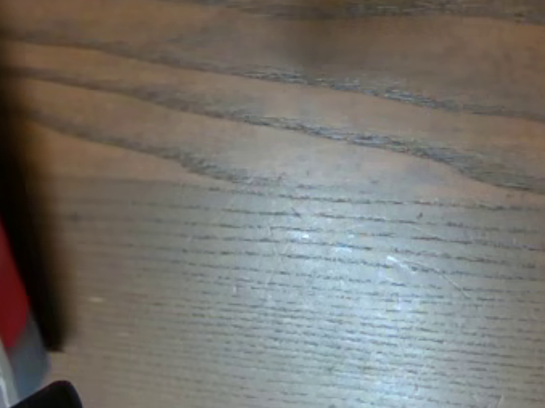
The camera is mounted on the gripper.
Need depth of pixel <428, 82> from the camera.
~139 mm
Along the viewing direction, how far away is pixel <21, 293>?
~191 mm
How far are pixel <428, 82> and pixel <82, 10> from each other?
~102 mm
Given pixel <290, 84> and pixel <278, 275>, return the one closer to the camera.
pixel <290, 84>
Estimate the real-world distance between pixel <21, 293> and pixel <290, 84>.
~120 mm
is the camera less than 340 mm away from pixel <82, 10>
yes
